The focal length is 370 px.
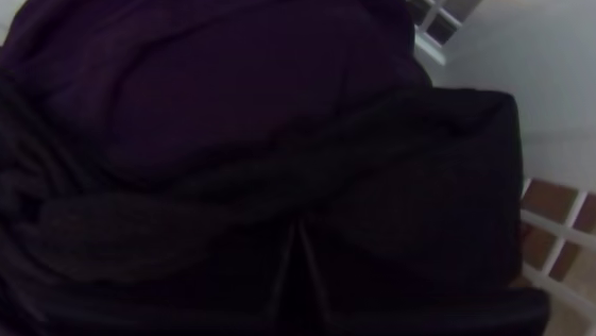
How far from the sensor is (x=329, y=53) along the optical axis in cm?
12.4

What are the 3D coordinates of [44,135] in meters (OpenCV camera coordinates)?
(-0.092, -0.010, 0.109)

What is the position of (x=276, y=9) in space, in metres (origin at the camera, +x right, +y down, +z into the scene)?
(-0.007, -0.056, 0.120)

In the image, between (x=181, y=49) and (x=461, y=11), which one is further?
(x=461, y=11)

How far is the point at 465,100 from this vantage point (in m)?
0.124

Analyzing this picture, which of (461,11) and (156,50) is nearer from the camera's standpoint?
(156,50)

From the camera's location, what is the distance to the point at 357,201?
113 millimetres

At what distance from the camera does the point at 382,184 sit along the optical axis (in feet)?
0.372

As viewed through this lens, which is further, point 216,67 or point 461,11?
point 461,11

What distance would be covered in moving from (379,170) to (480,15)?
0.427 feet

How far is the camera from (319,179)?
0.359 feet

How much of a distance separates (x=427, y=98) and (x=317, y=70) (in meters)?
0.040

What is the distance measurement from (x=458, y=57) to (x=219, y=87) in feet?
0.578

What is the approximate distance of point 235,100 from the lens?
11.6 cm

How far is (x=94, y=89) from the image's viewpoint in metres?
0.113

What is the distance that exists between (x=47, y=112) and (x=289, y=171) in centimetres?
9.7

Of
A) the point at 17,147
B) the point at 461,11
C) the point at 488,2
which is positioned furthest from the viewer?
the point at 461,11

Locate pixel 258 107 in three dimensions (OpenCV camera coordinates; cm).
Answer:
(-1.3, -1.9, 11.7)

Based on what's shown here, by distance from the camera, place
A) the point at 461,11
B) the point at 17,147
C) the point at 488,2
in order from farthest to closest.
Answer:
the point at 461,11
the point at 488,2
the point at 17,147

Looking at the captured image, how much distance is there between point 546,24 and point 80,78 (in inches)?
7.91

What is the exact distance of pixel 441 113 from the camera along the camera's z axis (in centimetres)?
12.1

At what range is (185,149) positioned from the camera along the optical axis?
116 millimetres
